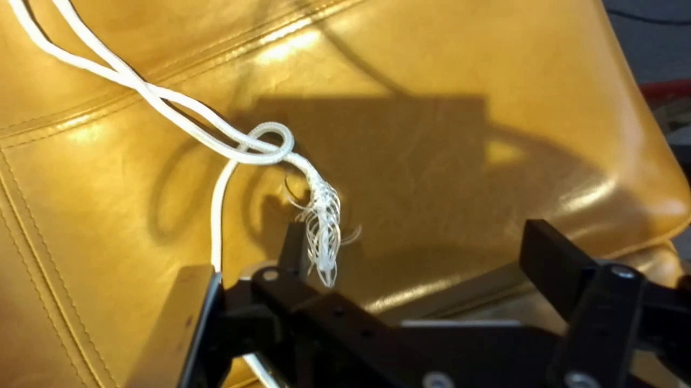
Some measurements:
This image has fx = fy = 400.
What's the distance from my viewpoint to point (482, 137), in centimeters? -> The depth is 26.1 centimeters.
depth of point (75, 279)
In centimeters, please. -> About 24.5 centimeters.
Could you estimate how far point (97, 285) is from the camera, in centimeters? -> Roughly 24.8 centimeters from the viewpoint.
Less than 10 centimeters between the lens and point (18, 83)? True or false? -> false
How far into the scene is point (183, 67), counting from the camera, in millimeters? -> 250 millimeters, roughly.
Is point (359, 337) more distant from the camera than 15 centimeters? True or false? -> false
